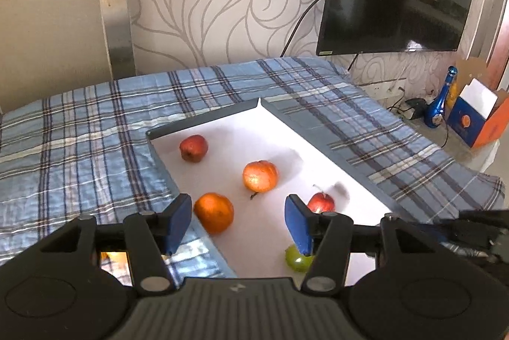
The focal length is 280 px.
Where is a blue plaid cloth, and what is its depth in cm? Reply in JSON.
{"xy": [65, 155], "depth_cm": 34.1}
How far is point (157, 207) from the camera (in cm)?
29.2
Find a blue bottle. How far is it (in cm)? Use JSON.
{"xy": [434, 113], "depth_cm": 107.7}
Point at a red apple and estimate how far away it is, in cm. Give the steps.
Location: (194, 147)
Endpoints: (179, 148), (207, 148)
Apparent size = 207 − 179 = 28 px
Real size ≈ 3.4 cm
Depth = focal length × real size / apparent size = 280 × 3.4 / 28 = 34.0 cm
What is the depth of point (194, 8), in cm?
58.1
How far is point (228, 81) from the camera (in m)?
0.509
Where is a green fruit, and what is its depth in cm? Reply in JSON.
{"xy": [300, 263], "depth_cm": 22.3}
